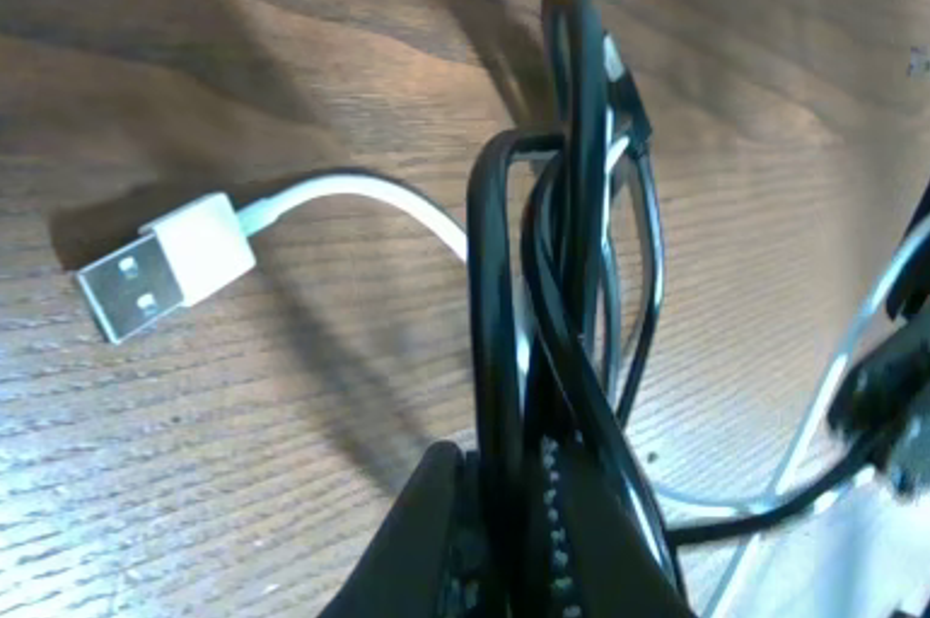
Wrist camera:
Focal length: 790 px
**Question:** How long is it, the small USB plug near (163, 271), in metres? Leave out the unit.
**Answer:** 0.026

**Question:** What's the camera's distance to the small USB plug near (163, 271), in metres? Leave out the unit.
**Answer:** 0.125

